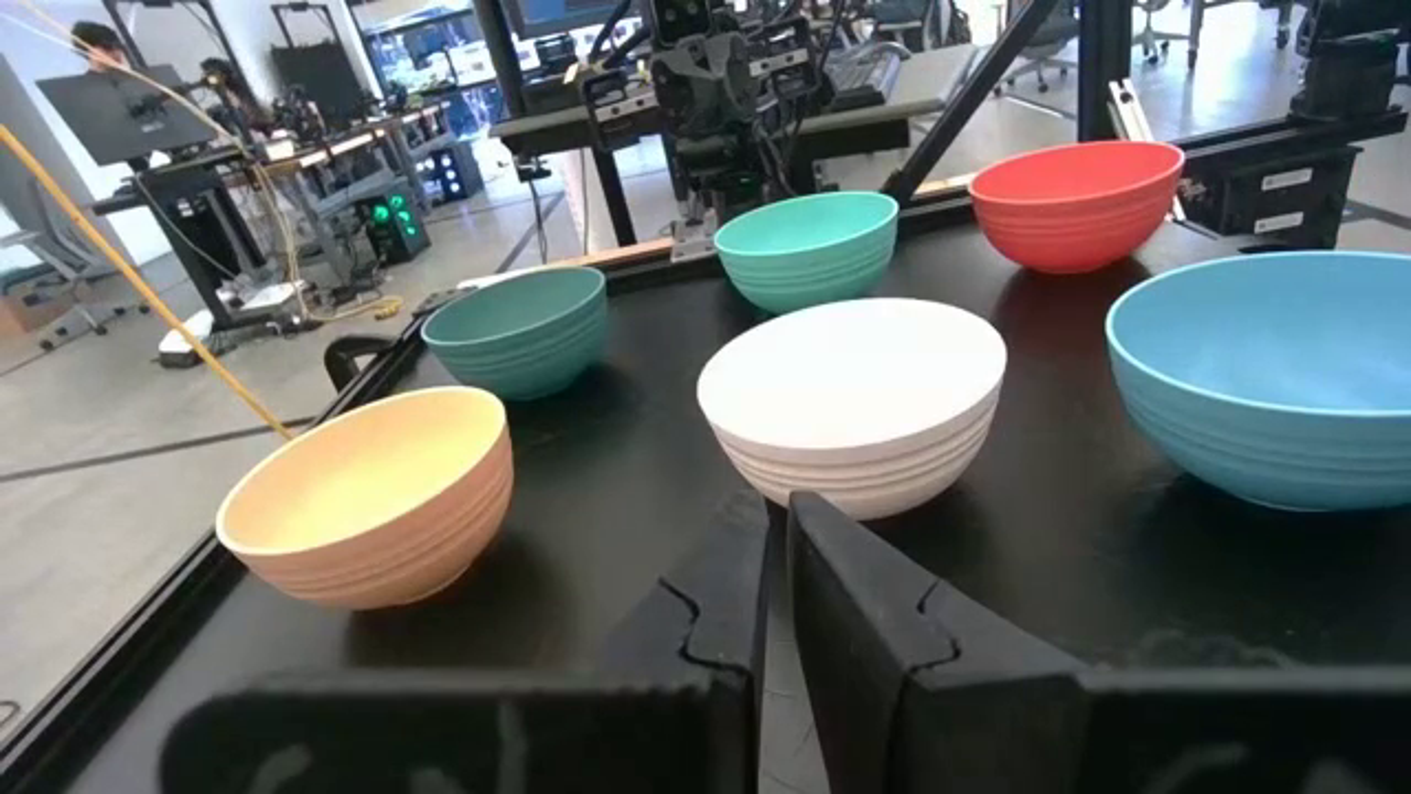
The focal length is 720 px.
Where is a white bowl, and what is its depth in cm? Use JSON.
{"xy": [856, 398], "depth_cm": 40.9}
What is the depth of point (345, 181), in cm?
477.3
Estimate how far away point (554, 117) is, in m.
1.253
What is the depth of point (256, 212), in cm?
427.9
